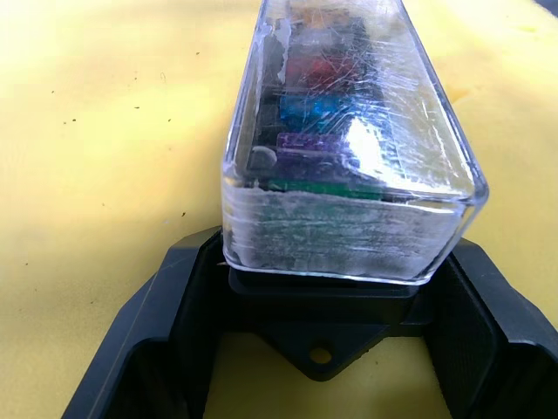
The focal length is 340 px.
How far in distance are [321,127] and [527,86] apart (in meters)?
0.146

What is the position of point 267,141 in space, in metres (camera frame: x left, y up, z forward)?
(0.002, 0.012, 0.062)

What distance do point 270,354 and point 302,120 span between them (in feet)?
0.175

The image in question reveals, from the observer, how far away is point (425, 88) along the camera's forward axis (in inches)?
3.15

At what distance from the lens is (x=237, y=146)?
59 millimetres

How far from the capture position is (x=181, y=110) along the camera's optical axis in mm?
141

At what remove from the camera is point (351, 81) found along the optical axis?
0.080m

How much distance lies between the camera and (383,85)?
0.081 m

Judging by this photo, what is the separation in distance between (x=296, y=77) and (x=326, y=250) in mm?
42

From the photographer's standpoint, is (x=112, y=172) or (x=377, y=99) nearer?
(x=377, y=99)

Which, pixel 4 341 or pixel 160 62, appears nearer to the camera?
pixel 4 341

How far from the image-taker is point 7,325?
0.086m

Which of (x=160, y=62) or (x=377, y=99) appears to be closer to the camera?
(x=377, y=99)

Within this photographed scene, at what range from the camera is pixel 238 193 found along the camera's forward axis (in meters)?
0.056

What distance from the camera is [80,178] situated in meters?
0.118

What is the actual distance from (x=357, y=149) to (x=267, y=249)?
25 millimetres

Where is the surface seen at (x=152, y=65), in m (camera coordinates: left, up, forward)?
(0.060, 0.068, 0.162)

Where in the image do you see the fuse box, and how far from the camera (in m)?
(318, 300), 0.070 m

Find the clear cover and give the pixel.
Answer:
[349,131]
